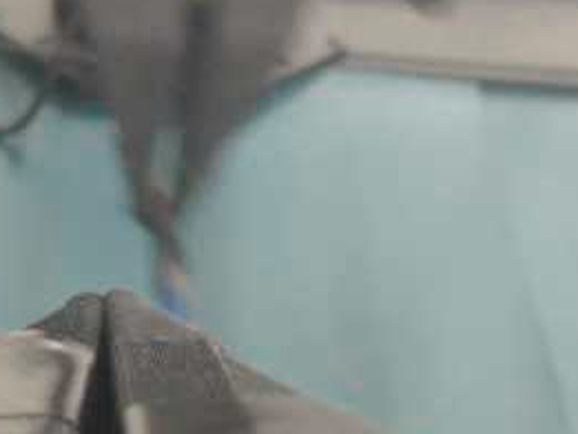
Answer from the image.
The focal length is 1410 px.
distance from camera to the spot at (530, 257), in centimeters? 67.0 centimeters
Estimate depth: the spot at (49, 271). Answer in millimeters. 606 millimeters
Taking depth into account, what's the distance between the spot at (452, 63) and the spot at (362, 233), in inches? 5.4 inches
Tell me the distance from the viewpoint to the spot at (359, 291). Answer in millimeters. 633 millimeters
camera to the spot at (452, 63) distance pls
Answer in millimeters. 754 millimeters
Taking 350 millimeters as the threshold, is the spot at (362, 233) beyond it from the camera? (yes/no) yes
